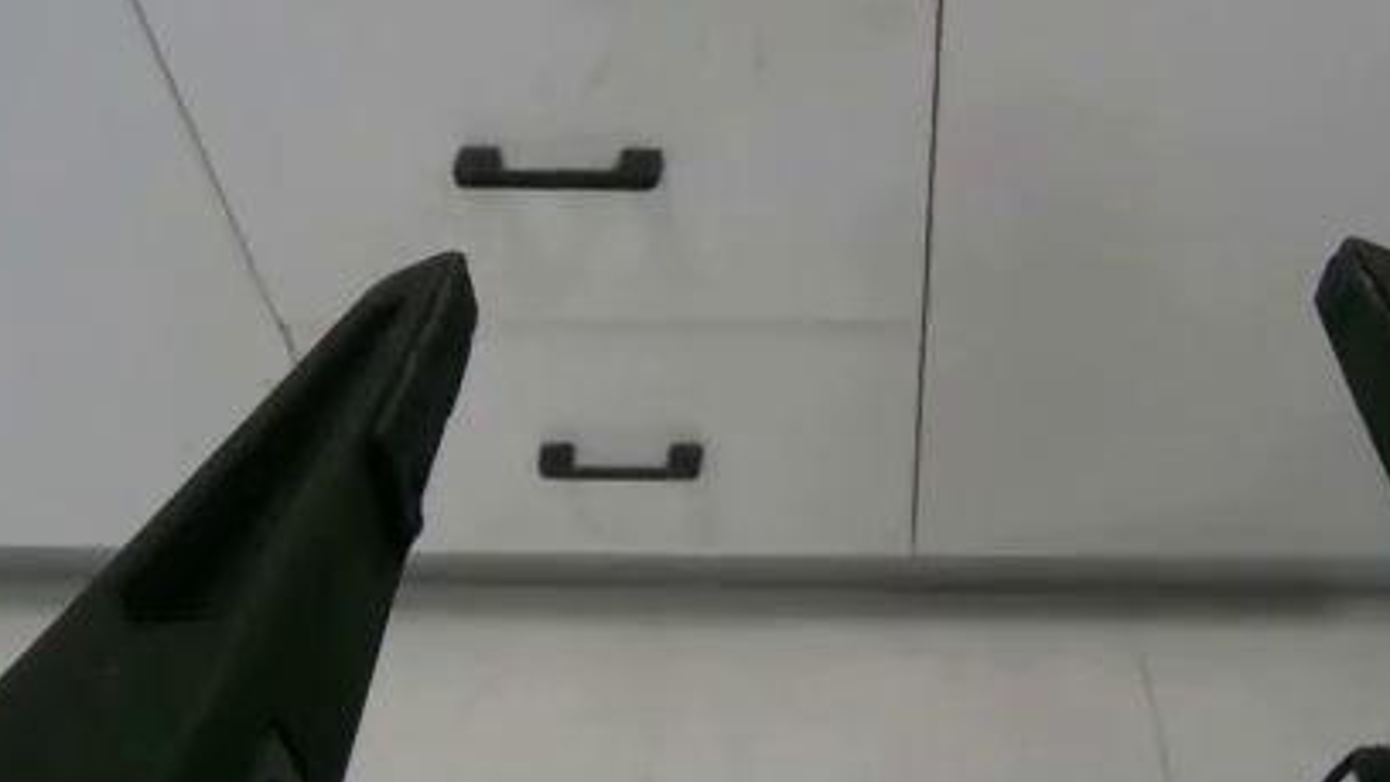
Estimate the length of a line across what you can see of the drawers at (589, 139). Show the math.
Real size ≈ 36.3 cm
Edges: (210, 147), (927, 133)
Size in pixels = √((927 - 210)² + (147 - 133)²) = 717 px
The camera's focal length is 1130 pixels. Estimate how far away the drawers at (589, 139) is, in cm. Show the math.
Depth = focal length · real size / size in pixels = 1130 · 36.3 / 717 = 57.2 cm
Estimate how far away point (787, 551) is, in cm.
76.0
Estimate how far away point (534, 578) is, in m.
0.859
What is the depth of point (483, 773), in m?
0.761
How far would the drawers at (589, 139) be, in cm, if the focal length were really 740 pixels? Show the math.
Depth = focal length · real size / size in pixels = 740 · 36.3 / 717 = 37.5 cm
